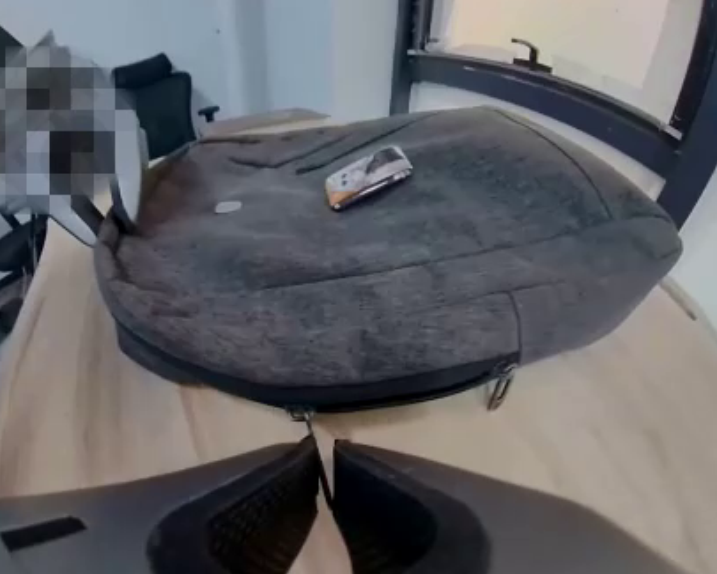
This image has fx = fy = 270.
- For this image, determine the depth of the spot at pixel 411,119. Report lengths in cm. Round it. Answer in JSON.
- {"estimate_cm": 24}
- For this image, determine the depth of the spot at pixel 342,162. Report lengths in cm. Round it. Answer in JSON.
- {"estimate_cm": 24}
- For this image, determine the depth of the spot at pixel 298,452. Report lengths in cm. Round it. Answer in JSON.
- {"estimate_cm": 9}
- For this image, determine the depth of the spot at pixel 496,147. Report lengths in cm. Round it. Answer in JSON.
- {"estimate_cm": 19}
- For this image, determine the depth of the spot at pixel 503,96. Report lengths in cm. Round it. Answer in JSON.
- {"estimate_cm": 62}
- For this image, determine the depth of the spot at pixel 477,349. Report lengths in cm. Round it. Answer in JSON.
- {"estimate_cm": 12}
